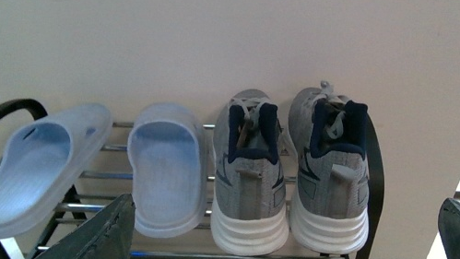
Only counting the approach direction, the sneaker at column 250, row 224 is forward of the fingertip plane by 0.197 m.
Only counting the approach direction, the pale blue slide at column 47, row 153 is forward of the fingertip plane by 0.299 m.
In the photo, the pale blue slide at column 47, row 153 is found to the left of the gripper.
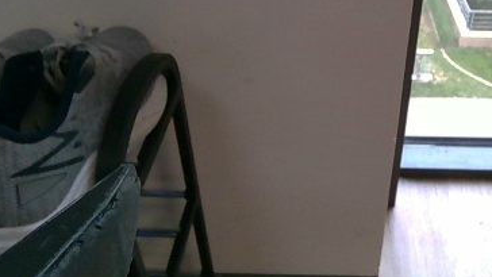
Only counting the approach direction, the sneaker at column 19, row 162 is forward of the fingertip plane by 0.189 m.
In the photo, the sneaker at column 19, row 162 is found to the left of the gripper.
